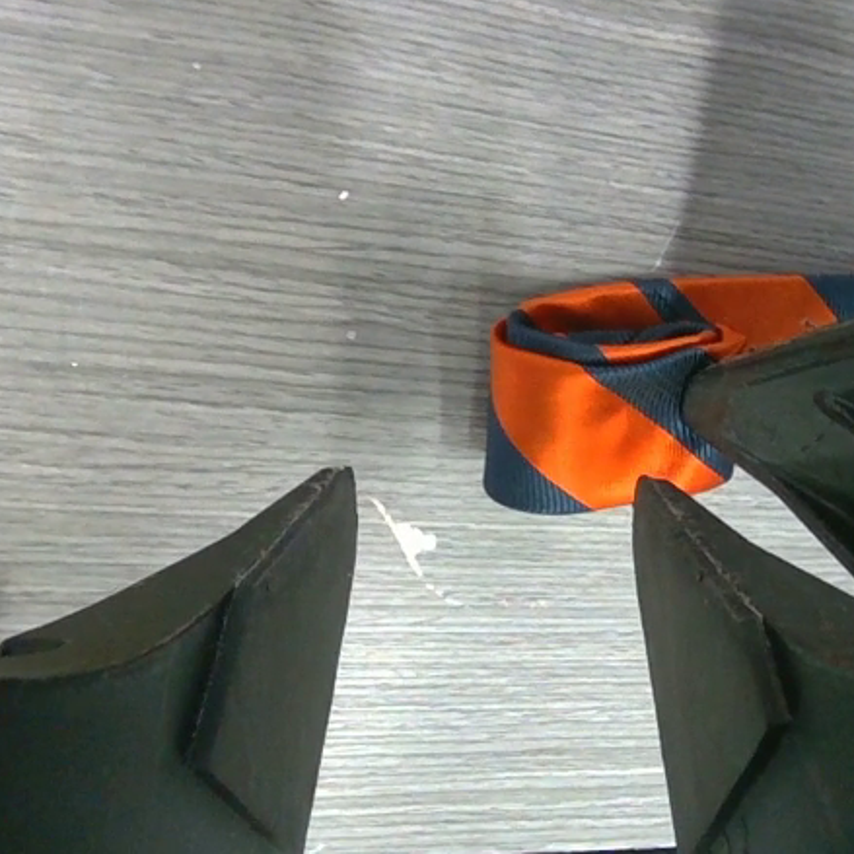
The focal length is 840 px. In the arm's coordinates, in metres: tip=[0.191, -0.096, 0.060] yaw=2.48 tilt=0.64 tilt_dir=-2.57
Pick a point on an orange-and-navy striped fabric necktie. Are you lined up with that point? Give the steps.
Orange-and-navy striped fabric necktie: at (600, 349)
Going straight down, the gripper lands at: (443, 413)
Error right in the picture: about 0.027 m
Error up in the picture: about 0.020 m
Picture right, in the arm's axes = (cos(yaw), sin(yaw)) = (cos(2.48), sin(2.48)) = (-0.789, 0.614)
Picture up, in the arm's axes = (-sin(yaw), cos(yaw)) = (-0.614, -0.789)
Move = error right * picture right + error up * picture up = 0.027 * (-0.789, 0.614) + 0.020 * (-0.614, -0.789) = (-0.034, 0.001) m
New position = tip + move = (0.191, -0.096) + (-0.034, 0.001) = (0.157, -0.095) m
Distance to move = sqrt((-0.034)^2 + 0.001^2) = 0.034 m
Lined up (within 0.02 m)? 0.034 >= 0.02, so no
